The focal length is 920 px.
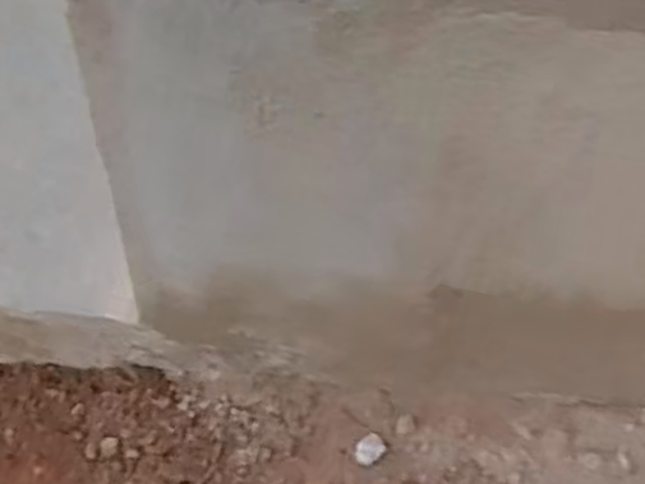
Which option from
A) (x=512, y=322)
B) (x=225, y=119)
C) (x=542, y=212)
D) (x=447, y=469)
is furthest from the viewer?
(x=447, y=469)

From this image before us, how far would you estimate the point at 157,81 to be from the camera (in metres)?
0.402

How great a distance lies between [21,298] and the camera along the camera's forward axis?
0.626 meters

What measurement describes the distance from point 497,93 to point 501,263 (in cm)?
13.8

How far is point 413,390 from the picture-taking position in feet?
2.089

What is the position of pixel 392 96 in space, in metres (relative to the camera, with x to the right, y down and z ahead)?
(0.030, -0.063, 0.406)

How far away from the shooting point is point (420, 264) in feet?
1.684

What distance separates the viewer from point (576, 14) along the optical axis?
362 mm

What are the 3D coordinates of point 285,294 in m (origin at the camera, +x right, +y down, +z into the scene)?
(-0.022, 0.031, 0.549)

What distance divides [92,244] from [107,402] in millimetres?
115

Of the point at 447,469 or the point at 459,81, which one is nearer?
the point at 459,81

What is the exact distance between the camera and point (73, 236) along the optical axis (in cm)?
63.6

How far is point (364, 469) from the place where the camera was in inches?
24.55

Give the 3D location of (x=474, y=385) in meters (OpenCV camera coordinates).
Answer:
(0.100, 0.096, 0.632)

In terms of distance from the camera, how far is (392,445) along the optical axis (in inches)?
24.86

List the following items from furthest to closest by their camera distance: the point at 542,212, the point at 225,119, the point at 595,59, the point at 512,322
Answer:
the point at 512,322 > the point at 542,212 > the point at 225,119 > the point at 595,59

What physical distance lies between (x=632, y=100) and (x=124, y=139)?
22.4 cm

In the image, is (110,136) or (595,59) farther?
(110,136)

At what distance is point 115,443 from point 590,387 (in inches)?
12.63

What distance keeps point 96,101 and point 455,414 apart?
347 mm

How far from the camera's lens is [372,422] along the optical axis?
64.0 centimetres

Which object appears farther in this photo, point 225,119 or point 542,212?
point 542,212

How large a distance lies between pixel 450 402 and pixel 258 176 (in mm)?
259
